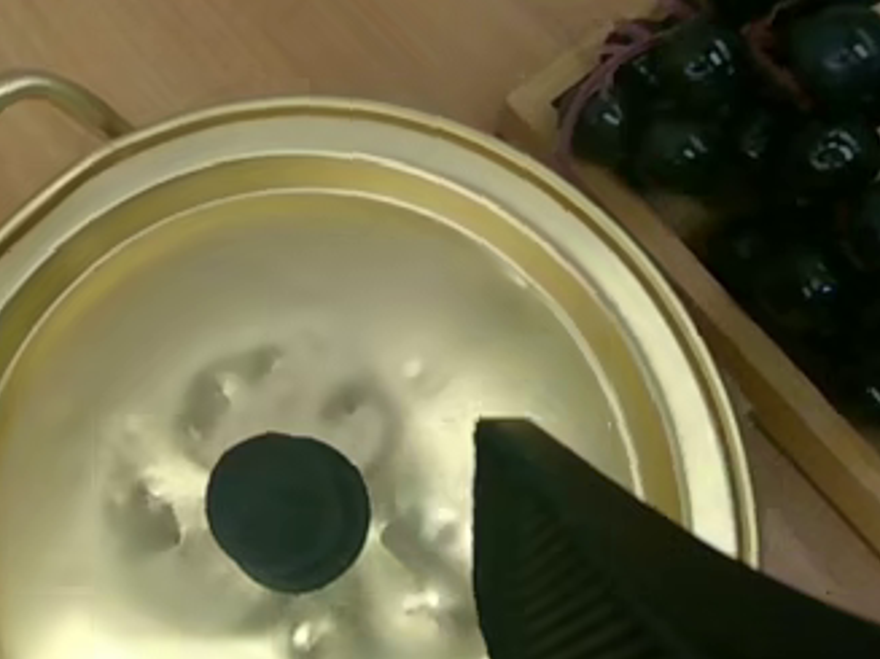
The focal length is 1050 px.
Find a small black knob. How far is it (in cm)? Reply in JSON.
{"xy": [286, 501], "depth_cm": 17.4}
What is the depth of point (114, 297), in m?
0.220
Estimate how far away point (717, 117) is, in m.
0.238
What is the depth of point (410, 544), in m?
0.192
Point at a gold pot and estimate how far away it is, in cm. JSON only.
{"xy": [353, 275], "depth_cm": 21.4}
